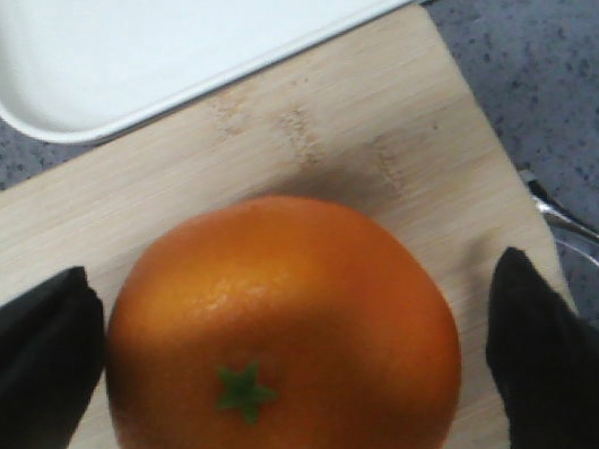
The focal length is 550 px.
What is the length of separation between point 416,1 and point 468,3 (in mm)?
23

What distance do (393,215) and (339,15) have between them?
6.9cm

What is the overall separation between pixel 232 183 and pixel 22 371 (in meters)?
0.092

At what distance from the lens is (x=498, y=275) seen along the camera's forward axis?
0.103 meters

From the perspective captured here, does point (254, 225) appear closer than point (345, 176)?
Yes

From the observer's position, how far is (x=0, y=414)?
0.072 metres

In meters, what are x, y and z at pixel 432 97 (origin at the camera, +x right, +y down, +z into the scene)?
(0.038, -0.036, 0.158)

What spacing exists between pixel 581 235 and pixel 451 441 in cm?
6.8

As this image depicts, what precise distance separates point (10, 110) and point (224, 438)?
136 mm

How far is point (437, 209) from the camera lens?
152mm

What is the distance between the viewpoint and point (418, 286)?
10.8cm

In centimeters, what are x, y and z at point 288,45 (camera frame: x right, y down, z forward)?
(-0.3, -5.5, 16.7)

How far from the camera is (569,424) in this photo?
7.9 cm

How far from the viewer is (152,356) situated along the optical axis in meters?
0.101

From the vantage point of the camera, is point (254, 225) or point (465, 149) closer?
point (254, 225)

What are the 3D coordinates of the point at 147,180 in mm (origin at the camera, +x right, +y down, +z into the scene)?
(-45, -13, 165)

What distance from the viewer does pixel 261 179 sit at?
0.526ft

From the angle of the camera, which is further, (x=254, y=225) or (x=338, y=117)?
(x=338, y=117)

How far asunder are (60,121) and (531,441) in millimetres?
160

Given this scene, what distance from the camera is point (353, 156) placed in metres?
0.158

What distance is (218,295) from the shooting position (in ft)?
0.329
